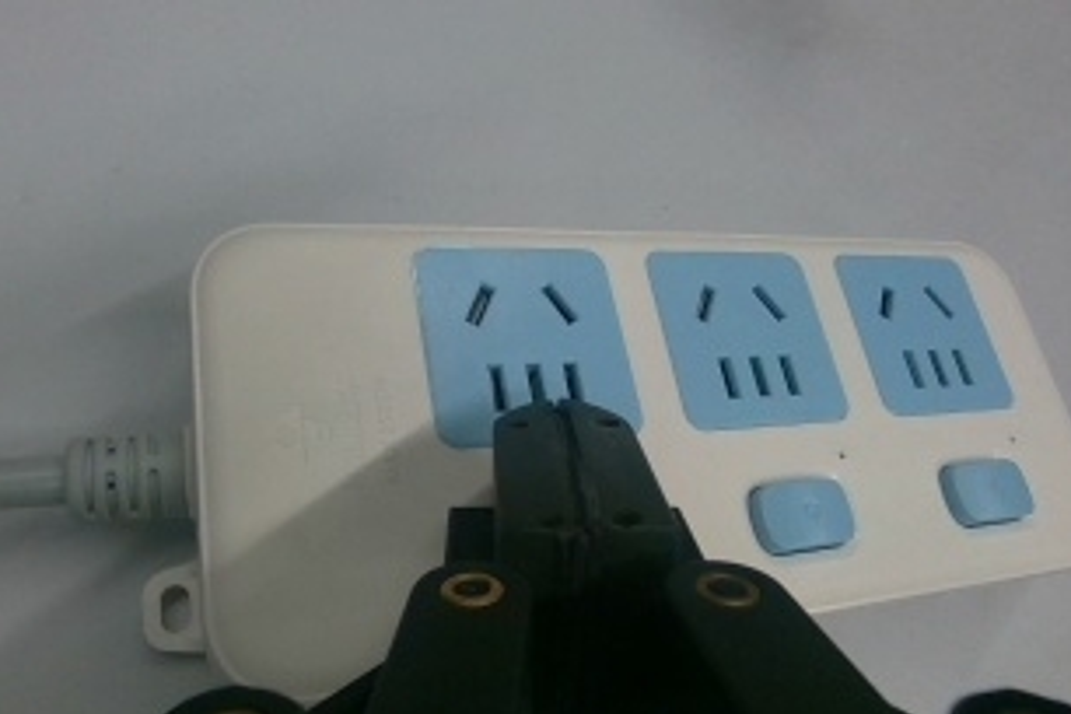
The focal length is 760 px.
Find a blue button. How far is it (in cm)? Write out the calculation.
Pixel: (799, 505)
Opposite edges: (795, 482), (807, 551)
Span in the image = √((807 − 795)² + (551 − 482)²) = 70 px
Actual span ≈ 1.1 cm
Depth = focal length × actual span ÷ span in the image = 760 × 1.1 ÷ 70 = 11.9 cm
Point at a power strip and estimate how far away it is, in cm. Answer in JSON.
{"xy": [817, 369], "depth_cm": 13.7}
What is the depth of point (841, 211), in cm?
19.9
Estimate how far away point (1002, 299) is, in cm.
16.0
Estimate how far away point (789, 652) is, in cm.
6.4
